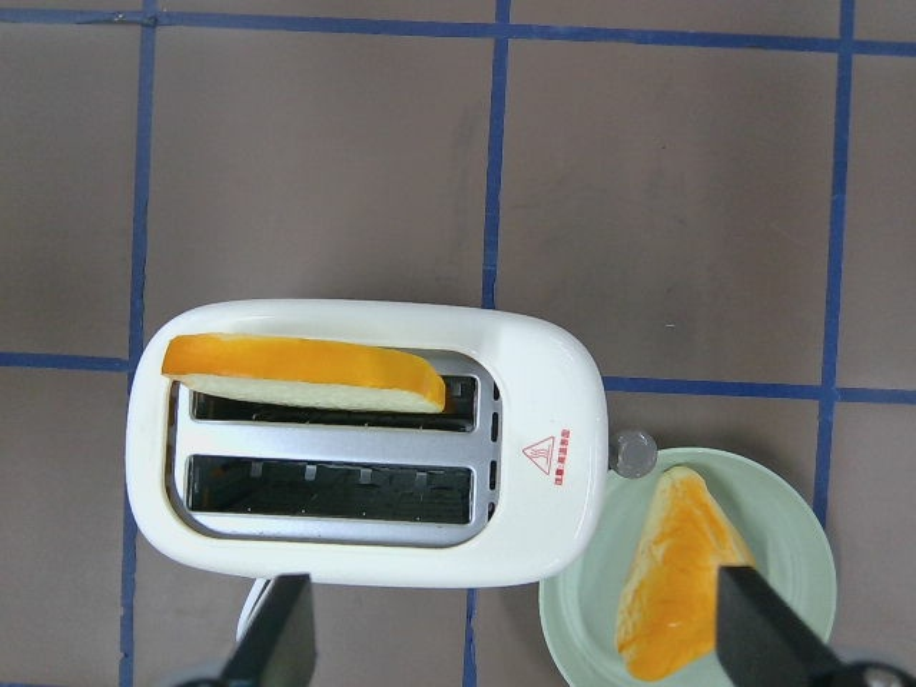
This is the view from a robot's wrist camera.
How far does the hand need to go straight ahead to be even with the toaster at (x=478, y=493), in mm? Tell me briefly.
Roughly 141 millimeters.
How far should the hand move laterally to line up with the small grey knob at (x=634, y=451), in mm? Tell me briefly.
Approximately 72 millimeters to the right.
How much left-right adjustment before the fingers are lined up with the toaster at (x=478, y=493), in mm? Tell me briefly.
Close to 4 millimeters to the left.
Measured only along the gripper's pointing direction, how far away from the fingertips is the small grey knob at (x=634, y=451), in mm? Tell me briefly.
The small grey knob at (x=634, y=451) is 164 millimeters ahead.
